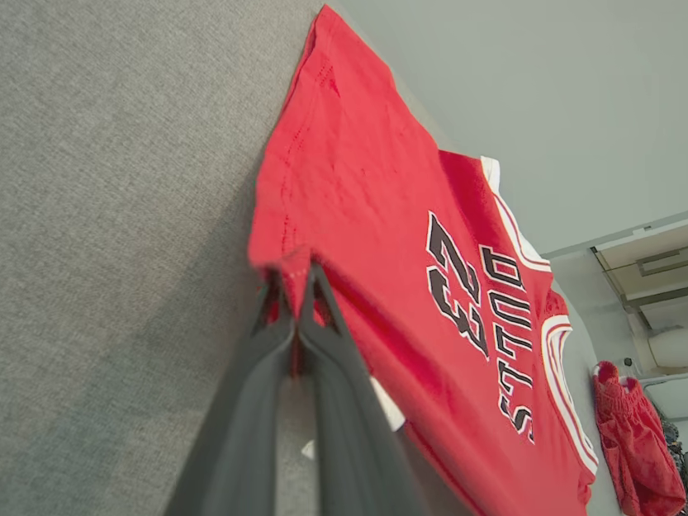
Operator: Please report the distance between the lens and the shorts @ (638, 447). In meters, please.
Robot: 0.499 meters
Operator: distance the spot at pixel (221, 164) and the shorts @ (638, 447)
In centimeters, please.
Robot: 56.8 centimeters
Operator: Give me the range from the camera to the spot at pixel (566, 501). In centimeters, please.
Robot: 33.6 centimeters
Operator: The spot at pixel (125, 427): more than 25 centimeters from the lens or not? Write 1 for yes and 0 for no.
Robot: 0
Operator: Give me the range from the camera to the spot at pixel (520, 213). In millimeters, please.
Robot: 912 millimeters
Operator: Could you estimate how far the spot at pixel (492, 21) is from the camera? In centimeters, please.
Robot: 62.9 centimeters
